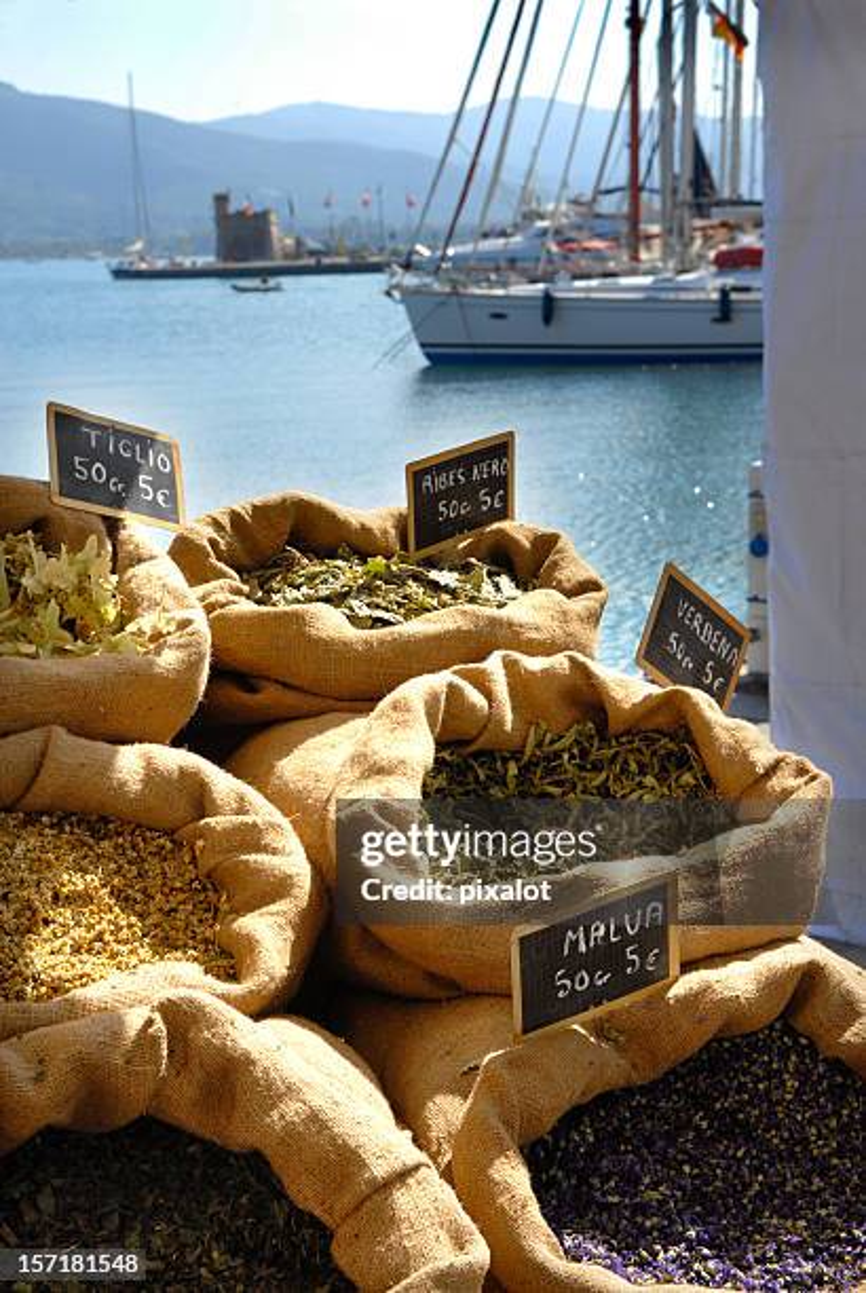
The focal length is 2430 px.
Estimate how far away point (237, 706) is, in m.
2.24
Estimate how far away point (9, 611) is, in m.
2.08
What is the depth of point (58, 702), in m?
1.95
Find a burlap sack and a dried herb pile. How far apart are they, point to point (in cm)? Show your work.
Burlap sack: at (503, 723), depth ≈ 208.5 cm
Dried herb pile: at (586, 784), depth ≈ 207.7 cm
Difference in the image plane ≈ 8.7 cm
Depth difference = 208.5 − 207.7 = 0.8 cm
Straight-line distance = √(difference in the image plane² + depth difference²) = √(8.7² + 0.8²) = 8.7 cm
